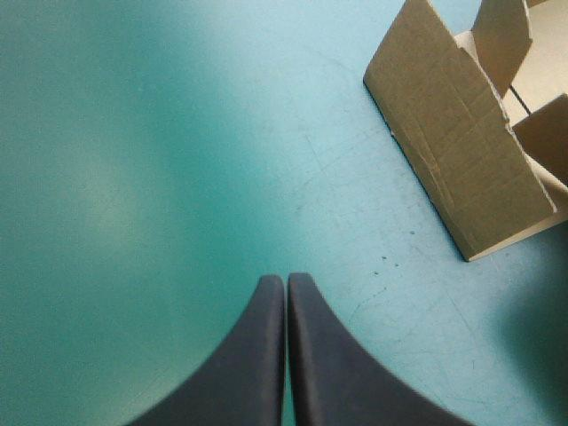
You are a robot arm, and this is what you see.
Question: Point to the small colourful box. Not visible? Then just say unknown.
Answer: unknown

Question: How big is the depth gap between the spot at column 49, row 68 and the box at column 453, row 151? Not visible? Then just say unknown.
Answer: Relative to the camera, the spot at column 49, row 68 is deeper than the box at column 453, row 151 by 14.9 cm.

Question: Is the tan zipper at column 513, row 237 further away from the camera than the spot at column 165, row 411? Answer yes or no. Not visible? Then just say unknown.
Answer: unknown

